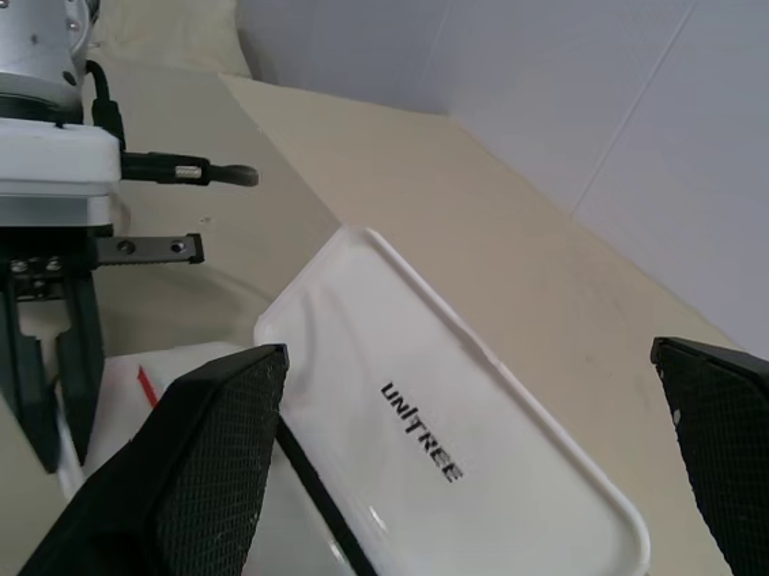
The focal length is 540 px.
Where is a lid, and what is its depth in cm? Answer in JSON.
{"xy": [494, 531], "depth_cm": 21.2}
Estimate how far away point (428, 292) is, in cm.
24.7
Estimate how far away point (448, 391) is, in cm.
23.2
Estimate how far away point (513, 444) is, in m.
0.218
